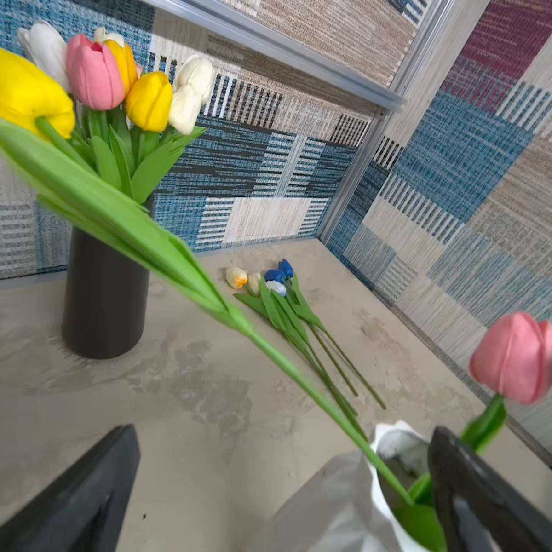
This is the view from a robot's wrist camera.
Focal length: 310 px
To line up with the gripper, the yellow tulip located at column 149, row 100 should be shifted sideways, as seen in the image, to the right.
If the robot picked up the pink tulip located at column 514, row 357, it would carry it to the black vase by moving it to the left in the frame.
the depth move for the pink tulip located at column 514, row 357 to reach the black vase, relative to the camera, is farther
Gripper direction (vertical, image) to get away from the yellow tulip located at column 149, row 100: down.
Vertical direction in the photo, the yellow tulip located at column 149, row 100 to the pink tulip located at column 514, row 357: down.
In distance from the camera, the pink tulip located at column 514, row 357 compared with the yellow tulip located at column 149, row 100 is closer.
